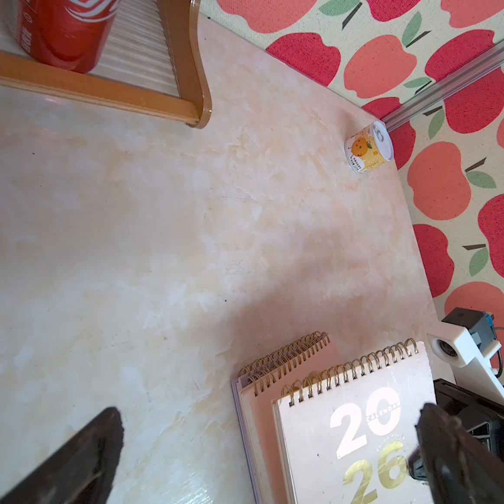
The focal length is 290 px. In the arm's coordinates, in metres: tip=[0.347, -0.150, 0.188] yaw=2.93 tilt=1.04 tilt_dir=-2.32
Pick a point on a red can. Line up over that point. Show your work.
Red can: at (58, 29)
Going straight down, the gripper lands at: (113, 394)
Gap right in the picture ≈ -0.090 m
Gap up in the picture ≈ 0.225 m
Picture right, in the arm's axes = (cos(yaw), sin(yaw)) = (cos(2.93), sin(2.93)) = (-0.978, 0.210)
Picture up, in the arm's axes = (-sin(yaw), cos(yaw)) = (-0.210, -0.978)
Move = gap right × picture right + gap up × picture up = -0.090 × (-0.978, 0.210) + 0.225 × (-0.210, -0.978) = (0.041, -0.239) m
Goal = tip + move = (0.347, -0.150) + (0.041, -0.239) = (0.388, -0.389) m
Length of the move = √(0.041² + (-0.239)²) = 0.242 m
Lined up before the move (within 0.02 m)? 0.242 ≥ 0.02, so no
